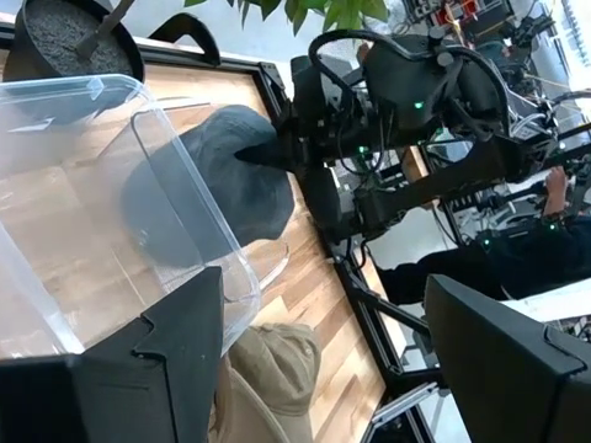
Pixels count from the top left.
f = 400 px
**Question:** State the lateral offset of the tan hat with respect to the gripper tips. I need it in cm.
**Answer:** From here, 6.2 cm left.

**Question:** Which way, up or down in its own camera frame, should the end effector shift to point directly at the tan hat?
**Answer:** Camera frame says down.

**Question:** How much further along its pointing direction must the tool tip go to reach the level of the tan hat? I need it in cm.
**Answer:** 32.2 cm from the fingertips.

